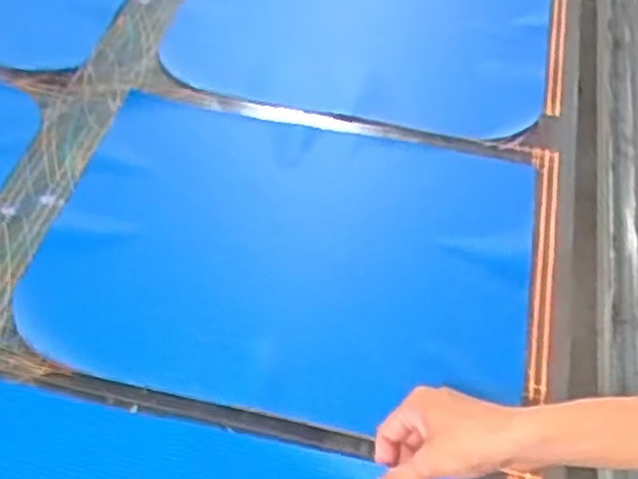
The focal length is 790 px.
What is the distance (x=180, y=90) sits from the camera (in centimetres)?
98.1

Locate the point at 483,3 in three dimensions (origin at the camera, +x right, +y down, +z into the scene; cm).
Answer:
(23.7, -34.1, 116.8)

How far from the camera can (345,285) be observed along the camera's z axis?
2.644 feet

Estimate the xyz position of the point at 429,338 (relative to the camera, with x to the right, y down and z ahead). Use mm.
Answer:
(106, 96, 762)

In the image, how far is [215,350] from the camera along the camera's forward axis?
0.754m

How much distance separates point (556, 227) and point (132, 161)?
0.468 metres

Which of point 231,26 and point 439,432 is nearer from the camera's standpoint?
point 439,432

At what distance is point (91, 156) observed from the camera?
0.886 m

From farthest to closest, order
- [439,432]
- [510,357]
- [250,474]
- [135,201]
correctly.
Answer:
[135,201] > [510,357] > [250,474] > [439,432]

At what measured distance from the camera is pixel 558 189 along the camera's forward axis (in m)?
0.858

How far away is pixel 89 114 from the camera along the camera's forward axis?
3.111 ft

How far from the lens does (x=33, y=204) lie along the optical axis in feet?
2.743

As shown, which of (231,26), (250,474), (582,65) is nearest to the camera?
(250,474)

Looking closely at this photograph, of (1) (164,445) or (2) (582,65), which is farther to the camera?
(2) (582,65)

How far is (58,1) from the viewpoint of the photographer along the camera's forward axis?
50.58 inches

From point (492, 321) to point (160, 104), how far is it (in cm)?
47.3

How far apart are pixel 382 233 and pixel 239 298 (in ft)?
0.550

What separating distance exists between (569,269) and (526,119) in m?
0.434

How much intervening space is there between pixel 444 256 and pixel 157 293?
295 millimetres

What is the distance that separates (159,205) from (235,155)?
4.24 inches

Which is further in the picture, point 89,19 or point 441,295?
point 89,19

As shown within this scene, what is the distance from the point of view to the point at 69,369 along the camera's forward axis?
0.690 metres

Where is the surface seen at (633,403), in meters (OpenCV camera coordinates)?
(0.201, 0.105, 0.514)
